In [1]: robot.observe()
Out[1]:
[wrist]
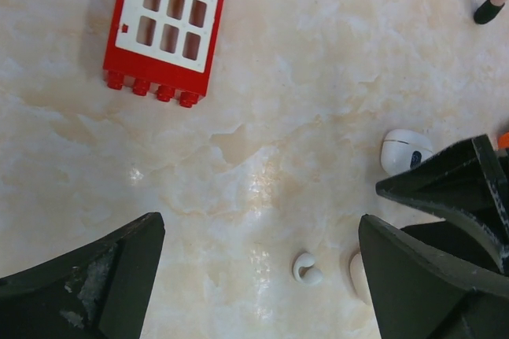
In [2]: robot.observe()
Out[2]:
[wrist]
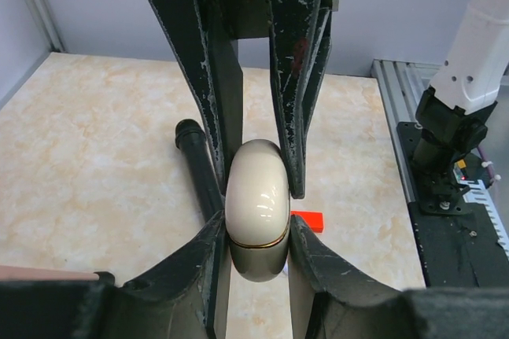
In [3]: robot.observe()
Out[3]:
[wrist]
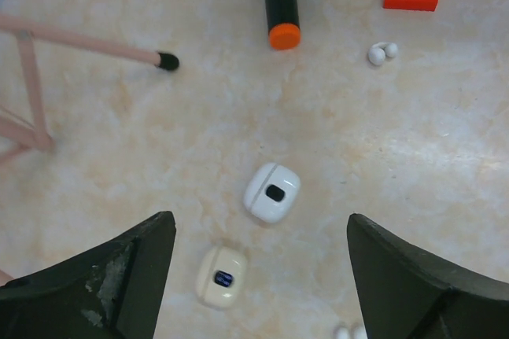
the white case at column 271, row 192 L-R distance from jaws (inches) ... right 0.5
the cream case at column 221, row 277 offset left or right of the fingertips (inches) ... left 1.3
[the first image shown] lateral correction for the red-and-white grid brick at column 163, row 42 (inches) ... left 2.3
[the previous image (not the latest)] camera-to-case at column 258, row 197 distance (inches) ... 4.6
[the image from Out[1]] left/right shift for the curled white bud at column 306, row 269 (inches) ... right 1.6
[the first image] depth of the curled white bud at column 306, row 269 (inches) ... 11.6
